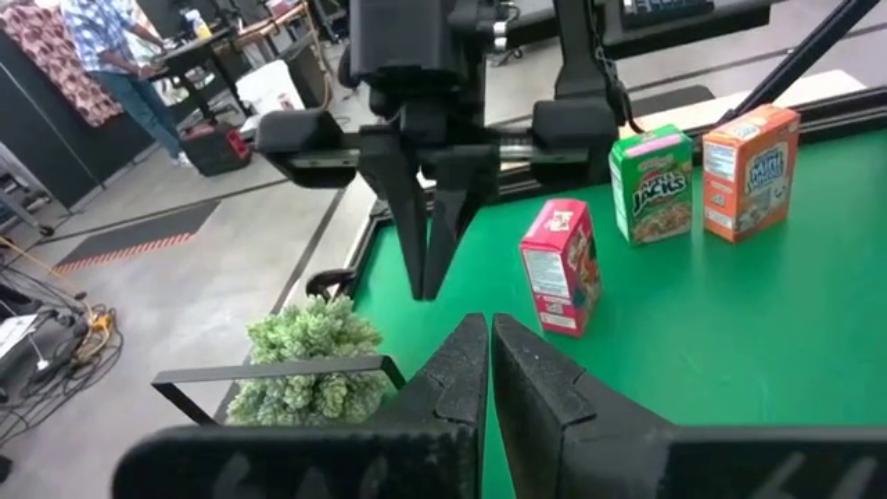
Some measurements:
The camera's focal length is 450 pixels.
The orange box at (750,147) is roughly 0.086 meters across.
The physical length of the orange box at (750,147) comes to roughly 0.128 meters.
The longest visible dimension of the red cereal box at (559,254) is 0.136 meters.
